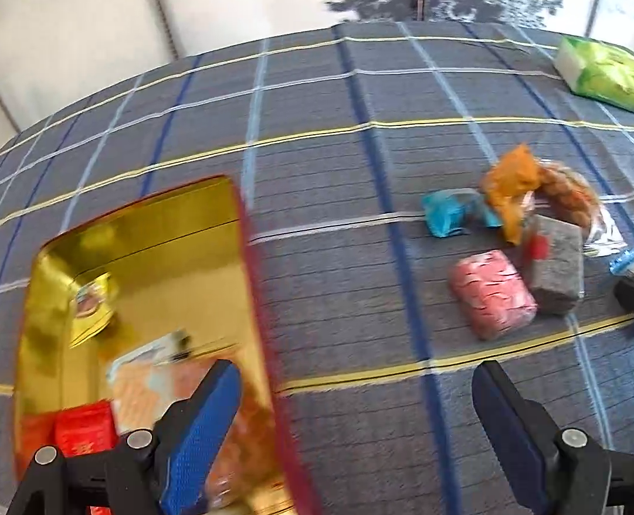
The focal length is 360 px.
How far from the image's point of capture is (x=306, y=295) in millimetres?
227

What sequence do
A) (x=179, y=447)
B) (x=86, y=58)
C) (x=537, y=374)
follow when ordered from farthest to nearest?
1. (x=86, y=58)
2. (x=537, y=374)
3. (x=179, y=447)

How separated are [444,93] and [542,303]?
0.254m

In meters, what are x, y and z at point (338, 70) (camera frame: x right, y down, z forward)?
(0.020, -0.220, 0.385)

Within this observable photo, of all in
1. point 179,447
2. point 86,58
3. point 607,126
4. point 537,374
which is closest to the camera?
point 179,447

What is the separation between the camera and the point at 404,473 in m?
0.159

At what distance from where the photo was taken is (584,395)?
0.160 m

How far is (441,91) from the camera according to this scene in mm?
340

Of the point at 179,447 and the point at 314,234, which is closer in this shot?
the point at 179,447

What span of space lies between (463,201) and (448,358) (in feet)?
0.331

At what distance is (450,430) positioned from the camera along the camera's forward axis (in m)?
0.168

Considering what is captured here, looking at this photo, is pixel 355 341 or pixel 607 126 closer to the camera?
pixel 355 341

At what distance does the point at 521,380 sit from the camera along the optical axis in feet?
0.572

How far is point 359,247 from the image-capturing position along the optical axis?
9.48 inches

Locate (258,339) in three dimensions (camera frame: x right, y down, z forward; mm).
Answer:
(-27, 37, 159)

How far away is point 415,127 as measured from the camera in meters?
0.307

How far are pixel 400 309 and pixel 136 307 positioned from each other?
0.185m

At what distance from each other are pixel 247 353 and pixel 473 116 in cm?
29.3

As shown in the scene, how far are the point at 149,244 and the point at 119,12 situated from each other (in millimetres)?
599

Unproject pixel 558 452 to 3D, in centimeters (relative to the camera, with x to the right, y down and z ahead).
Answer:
(5.2, 4.3, 5.8)

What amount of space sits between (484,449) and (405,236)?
146mm

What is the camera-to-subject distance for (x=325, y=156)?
297 mm
